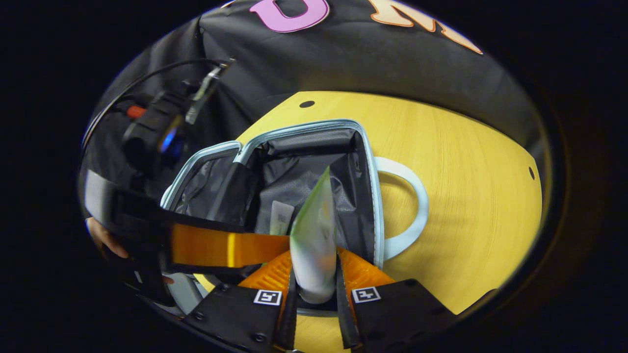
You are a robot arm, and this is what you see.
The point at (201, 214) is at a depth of 24 centimetres.
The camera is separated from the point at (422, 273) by 16 centimetres.
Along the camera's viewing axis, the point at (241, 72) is 53 centimetres out.
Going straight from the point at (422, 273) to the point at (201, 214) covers 41 centimetres.
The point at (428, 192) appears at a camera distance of 23 centimetres.
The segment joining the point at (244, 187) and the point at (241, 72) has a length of 73 centimetres.
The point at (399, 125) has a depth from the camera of 35 centimetres.
